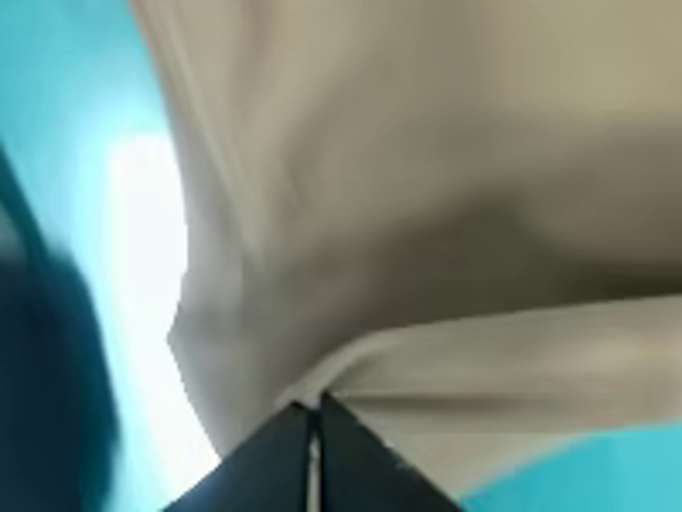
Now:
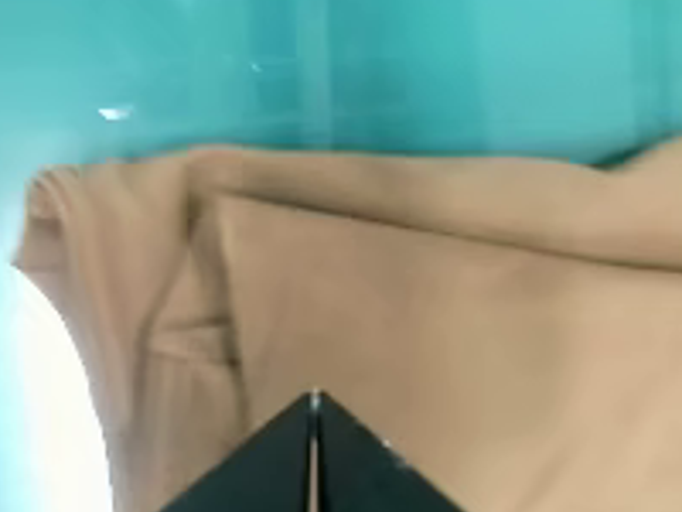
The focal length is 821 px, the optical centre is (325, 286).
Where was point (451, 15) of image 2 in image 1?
out of view
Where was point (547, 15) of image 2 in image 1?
out of view
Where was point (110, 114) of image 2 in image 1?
out of view
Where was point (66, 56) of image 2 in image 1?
out of view
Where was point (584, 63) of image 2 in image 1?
out of view
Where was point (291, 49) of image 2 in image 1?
out of view
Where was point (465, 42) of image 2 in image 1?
out of view
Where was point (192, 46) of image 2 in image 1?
out of view
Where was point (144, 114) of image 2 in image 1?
out of view
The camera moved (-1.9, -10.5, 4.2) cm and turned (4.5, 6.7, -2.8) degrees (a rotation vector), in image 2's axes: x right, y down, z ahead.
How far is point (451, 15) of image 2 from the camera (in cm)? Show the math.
Match in image 1: out of view, so can't triangulate
Estimated depth ≈ 27.6 cm
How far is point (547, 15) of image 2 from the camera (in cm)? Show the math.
Match in image 1: out of view, so can't triangulate
Estimated depth ≈ 28.1 cm
